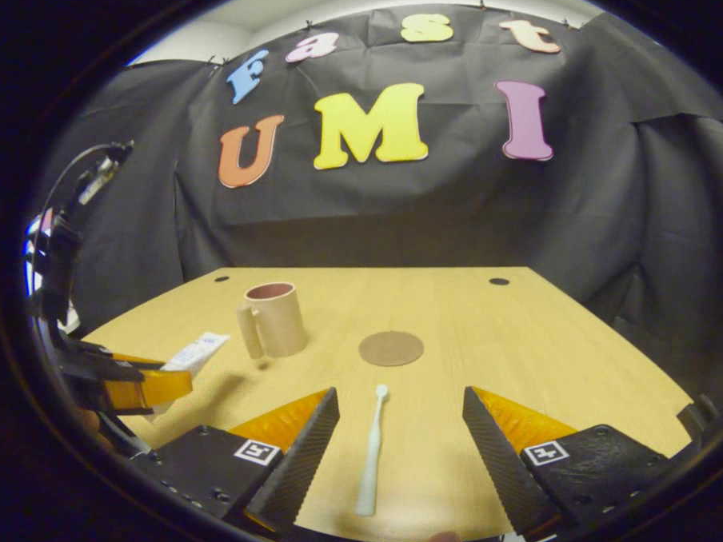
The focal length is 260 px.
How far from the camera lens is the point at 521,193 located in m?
0.57

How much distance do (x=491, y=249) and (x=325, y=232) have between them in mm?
511

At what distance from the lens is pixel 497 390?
0.21 meters

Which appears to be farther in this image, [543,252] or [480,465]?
[543,252]

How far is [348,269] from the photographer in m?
0.79

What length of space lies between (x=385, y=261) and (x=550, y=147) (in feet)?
2.09

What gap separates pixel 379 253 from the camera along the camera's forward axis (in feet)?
2.54

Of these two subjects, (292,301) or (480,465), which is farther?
(292,301)

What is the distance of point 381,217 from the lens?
0.74 m

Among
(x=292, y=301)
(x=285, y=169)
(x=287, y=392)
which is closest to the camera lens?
(x=287, y=392)

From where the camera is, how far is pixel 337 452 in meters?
0.17

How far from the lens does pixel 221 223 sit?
0.94 m

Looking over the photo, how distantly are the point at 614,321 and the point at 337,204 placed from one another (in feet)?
3.21

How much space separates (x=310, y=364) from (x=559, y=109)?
93.6cm

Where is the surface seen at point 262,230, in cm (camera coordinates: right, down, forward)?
(-36.2, -16.4, 87.2)

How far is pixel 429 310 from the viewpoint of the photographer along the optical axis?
0.44 m

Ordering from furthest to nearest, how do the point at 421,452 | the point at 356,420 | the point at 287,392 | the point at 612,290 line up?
the point at 612,290 → the point at 287,392 → the point at 356,420 → the point at 421,452

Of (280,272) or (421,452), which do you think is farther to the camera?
(280,272)

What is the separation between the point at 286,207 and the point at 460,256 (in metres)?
0.59

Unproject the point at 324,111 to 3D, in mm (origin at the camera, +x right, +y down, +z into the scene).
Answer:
(-159, -625, 724)

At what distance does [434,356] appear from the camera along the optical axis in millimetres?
301

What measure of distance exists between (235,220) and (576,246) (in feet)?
3.85

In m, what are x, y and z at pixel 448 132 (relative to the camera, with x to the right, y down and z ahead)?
(0.228, -0.456, 0.604)
